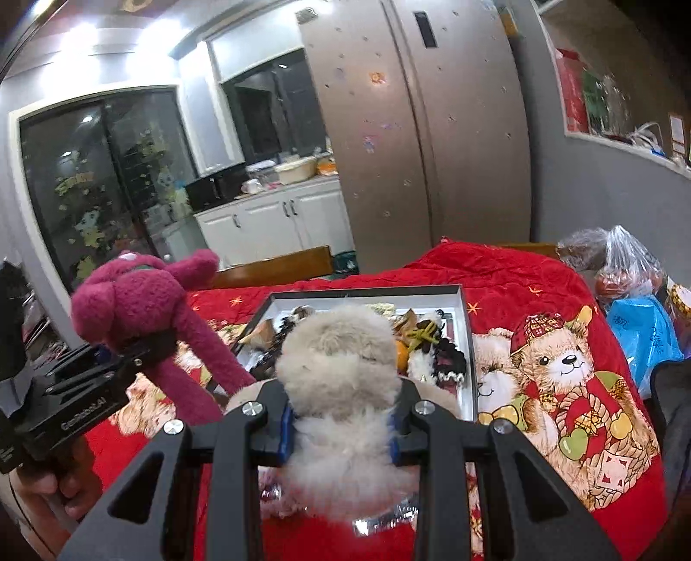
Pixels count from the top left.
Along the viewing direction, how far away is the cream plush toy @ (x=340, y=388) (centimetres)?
About 7.9 centimetres
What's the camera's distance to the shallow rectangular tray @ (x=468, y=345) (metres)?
About 0.274 metres
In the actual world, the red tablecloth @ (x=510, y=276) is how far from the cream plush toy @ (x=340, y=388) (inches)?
About 16.1 inches
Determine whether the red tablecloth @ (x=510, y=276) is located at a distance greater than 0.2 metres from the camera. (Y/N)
Y
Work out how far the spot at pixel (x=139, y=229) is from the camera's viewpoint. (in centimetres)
About 150.8 centimetres
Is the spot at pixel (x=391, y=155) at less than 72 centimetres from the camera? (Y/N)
N
